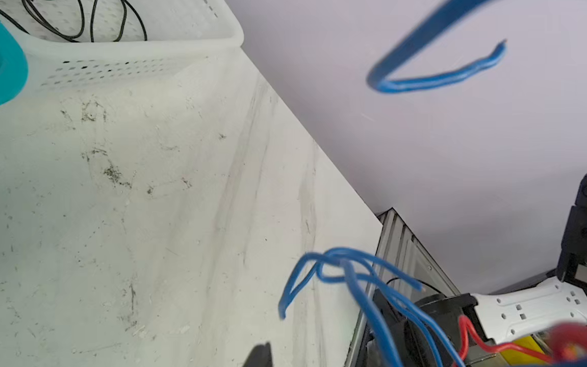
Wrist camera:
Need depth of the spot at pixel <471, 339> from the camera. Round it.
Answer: That's 38 cm.
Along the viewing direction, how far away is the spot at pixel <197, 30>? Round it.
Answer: The camera is 45 cm from the spot at pixel <197, 30>.
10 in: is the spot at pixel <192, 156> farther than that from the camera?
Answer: Yes
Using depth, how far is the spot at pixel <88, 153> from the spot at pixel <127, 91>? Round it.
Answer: My estimate is 9 cm.
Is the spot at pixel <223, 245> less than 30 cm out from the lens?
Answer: No
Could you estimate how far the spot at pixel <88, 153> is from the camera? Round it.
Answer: Estimated at 34 cm.
